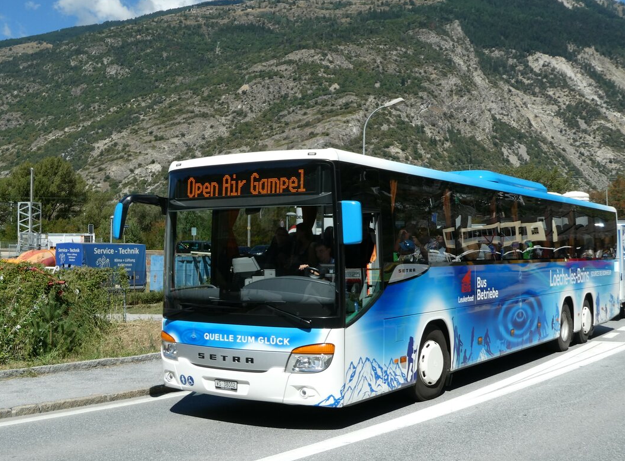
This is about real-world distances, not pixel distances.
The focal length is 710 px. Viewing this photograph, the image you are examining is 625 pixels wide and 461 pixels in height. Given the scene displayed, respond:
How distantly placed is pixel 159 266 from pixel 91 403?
775 inches

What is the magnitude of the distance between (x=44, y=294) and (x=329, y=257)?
616cm

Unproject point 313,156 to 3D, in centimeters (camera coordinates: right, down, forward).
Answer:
(1, -73, 706)

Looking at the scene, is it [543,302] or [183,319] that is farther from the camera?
[543,302]

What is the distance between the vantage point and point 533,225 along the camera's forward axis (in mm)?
11663

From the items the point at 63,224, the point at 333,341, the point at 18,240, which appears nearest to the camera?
the point at 333,341

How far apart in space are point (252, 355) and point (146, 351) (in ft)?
17.8

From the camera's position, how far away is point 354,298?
7.06m

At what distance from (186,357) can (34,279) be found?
4.71 meters

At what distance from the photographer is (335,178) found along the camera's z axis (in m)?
6.95

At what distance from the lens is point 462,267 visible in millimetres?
9259

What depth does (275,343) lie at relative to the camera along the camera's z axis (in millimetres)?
6953

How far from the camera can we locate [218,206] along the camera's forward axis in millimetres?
7555

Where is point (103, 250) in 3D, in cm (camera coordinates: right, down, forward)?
(-916, 86, 3125)

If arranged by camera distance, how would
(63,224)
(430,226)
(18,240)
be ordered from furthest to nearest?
(63,224) → (18,240) → (430,226)

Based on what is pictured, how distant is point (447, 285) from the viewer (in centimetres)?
883

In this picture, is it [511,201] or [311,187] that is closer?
[311,187]

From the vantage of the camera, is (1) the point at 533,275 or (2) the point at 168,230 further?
(1) the point at 533,275

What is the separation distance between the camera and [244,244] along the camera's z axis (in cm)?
746

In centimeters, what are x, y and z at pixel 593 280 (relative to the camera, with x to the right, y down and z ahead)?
(582, 104, 1472)

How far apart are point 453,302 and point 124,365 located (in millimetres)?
5186

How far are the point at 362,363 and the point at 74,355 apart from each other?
6043mm

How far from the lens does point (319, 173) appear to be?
7017mm
